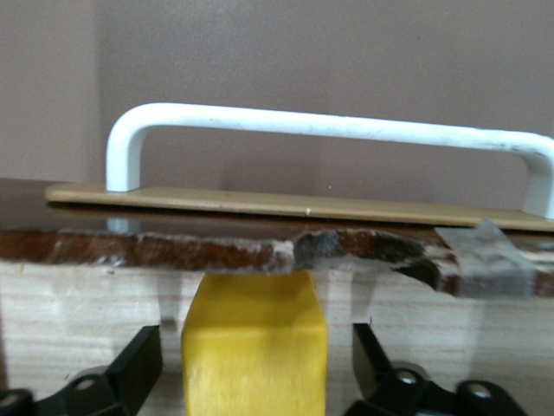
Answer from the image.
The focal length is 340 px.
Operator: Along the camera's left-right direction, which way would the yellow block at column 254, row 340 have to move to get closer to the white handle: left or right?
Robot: Right.
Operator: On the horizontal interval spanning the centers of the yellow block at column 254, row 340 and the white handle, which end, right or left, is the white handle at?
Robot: Right.
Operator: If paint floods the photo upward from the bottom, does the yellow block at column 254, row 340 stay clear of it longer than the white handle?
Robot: No.
